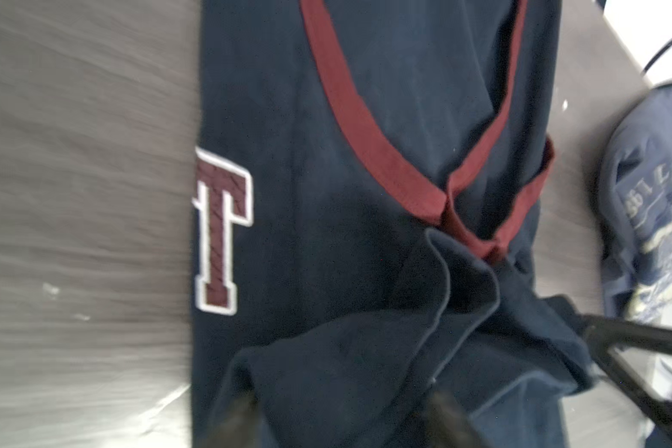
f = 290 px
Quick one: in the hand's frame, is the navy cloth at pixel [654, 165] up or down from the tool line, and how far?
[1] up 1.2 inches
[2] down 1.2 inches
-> 1
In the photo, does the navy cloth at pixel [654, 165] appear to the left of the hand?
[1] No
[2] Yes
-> 1
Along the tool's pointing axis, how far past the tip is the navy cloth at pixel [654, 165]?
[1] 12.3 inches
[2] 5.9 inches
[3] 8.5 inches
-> 3
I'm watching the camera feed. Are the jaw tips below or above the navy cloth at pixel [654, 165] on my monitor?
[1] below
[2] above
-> 1
